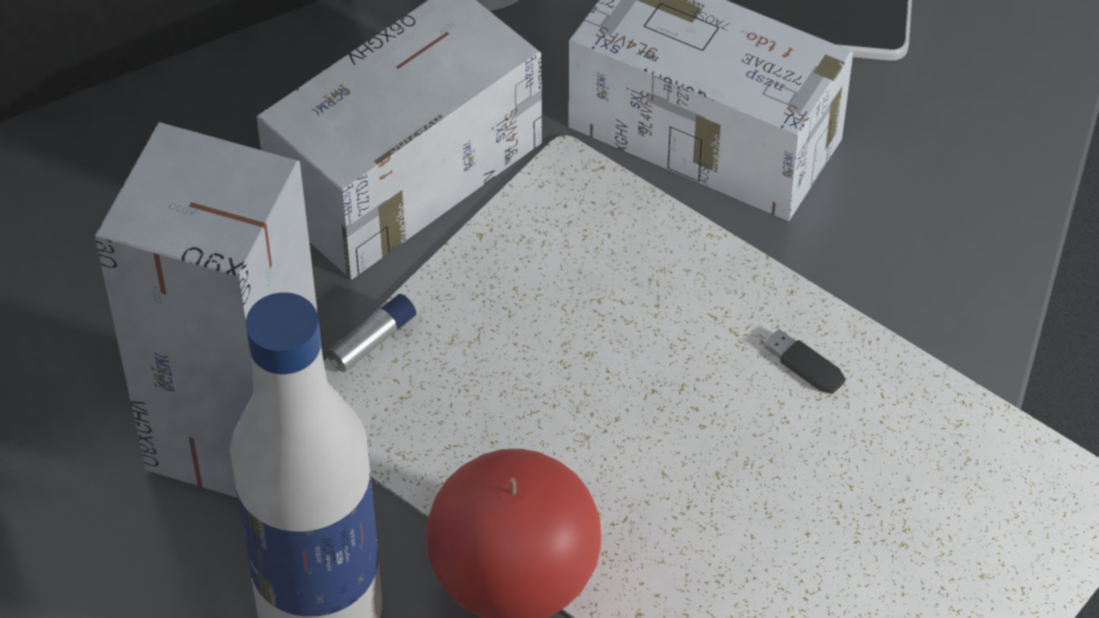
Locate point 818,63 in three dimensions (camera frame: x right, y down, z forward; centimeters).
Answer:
(13.9, -12.7, 144.5)

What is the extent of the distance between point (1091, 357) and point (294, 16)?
3.452ft

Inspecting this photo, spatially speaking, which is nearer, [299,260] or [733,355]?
[299,260]

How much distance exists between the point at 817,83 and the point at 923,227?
101mm

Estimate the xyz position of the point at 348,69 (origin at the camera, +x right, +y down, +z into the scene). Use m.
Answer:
(-0.104, -0.123, 1.440)

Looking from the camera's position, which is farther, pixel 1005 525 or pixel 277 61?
pixel 277 61

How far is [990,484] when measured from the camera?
54.15 inches

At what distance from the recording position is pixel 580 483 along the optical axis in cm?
130.5

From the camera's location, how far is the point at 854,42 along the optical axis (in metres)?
1.539

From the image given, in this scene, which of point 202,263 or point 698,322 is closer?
point 202,263

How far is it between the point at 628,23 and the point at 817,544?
0.298 meters

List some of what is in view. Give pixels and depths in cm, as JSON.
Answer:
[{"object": "box", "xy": [711, 94], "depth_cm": 143.2}, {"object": "bottle", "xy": [303, 475], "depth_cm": 120.2}]

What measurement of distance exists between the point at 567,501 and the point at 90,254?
0.326 meters

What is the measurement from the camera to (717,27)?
4.789 ft

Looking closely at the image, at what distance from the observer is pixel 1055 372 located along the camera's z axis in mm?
2387

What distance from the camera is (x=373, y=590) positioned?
4.283 ft

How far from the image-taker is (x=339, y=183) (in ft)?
4.578

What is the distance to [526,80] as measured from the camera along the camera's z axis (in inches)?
57.25
